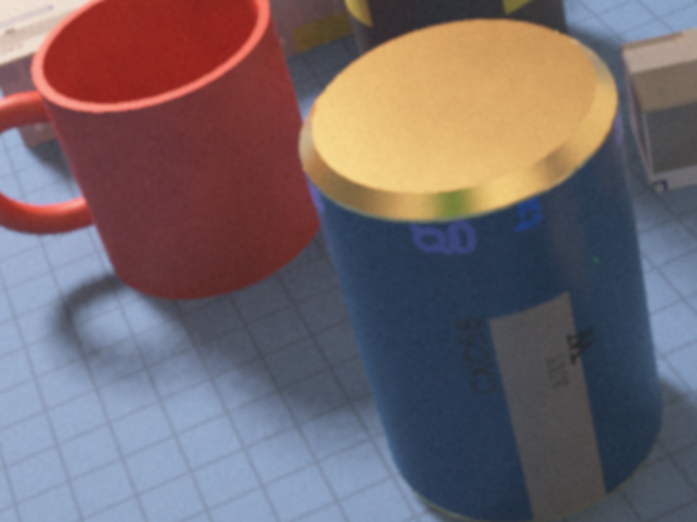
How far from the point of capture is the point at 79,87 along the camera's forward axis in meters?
0.523

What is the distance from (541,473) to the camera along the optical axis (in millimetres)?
399

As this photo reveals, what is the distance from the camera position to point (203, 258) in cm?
50.3

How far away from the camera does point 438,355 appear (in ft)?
1.235

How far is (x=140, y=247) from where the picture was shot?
19.85 inches

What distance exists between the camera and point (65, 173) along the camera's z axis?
0.584 meters

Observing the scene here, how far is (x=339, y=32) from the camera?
1.997 feet

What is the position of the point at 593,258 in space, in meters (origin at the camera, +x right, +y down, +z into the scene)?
(0.055, -0.001, 0.367)

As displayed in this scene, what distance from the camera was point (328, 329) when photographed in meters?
0.489

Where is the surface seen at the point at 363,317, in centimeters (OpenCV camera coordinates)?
(0.3, 1.3, 38.6)

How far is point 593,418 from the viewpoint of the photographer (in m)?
0.394
